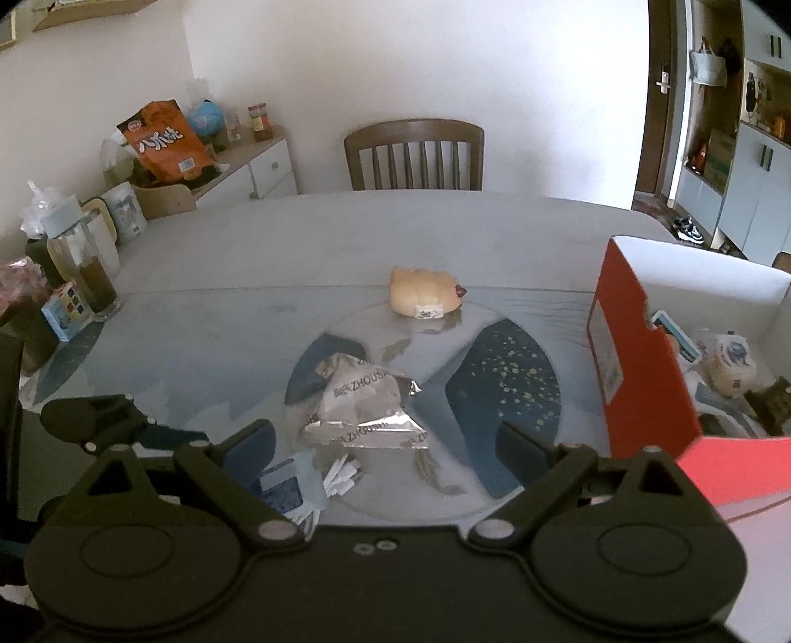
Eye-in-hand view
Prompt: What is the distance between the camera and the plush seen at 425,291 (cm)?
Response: 35.3 cm

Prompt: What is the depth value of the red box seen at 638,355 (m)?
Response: 0.217 m

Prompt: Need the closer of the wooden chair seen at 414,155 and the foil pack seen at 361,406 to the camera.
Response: the foil pack

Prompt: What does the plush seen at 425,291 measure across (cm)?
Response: 4.8 cm

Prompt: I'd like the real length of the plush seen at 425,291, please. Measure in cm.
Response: 7.5 cm

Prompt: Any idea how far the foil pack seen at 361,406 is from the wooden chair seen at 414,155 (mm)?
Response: 1103 mm

